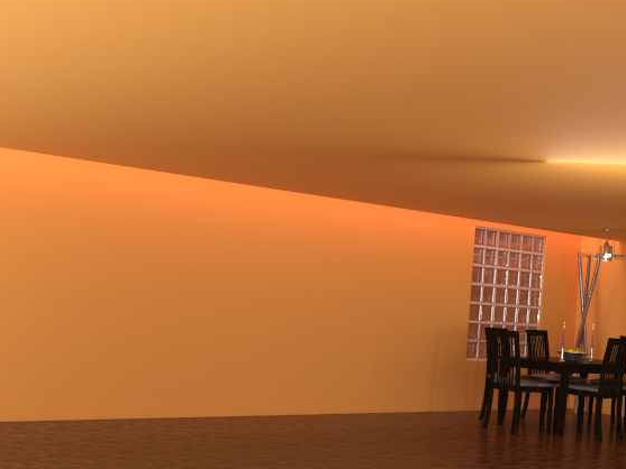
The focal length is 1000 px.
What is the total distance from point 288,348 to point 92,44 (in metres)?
4.97

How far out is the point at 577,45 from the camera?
9.63ft

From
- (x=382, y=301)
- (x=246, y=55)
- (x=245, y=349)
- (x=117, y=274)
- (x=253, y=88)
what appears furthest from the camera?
(x=382, y=301)

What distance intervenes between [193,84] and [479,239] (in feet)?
20.0

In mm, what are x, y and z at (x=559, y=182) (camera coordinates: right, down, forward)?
(1409, -295, 5945)

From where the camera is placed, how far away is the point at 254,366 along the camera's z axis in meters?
7.66

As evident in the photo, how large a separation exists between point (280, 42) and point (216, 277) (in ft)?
14.8

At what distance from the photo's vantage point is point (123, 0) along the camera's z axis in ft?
8.82

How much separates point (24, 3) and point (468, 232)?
6969mm

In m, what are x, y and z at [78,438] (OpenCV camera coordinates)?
(-1.41, 1.23, 5.86)

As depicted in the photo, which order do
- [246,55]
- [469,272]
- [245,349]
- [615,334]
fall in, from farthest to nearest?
[615,334], [469,272], [245,349], [246,55]

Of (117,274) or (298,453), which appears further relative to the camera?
(117,274)

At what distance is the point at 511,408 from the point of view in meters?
9.79

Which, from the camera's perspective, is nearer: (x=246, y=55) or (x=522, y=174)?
(x=246, y=55)

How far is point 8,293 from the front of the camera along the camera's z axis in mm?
6297

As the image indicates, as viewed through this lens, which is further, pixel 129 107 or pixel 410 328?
pixel 410 328

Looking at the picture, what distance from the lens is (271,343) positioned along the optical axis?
25.5 feet

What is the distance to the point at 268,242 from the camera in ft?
25.4

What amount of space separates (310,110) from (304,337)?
4.09m

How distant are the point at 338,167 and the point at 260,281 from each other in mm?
2057

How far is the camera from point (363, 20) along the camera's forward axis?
278 centimetres

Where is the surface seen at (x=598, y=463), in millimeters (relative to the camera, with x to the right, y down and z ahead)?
(1848, 1498, 6608)

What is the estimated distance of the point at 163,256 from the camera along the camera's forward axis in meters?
7.11
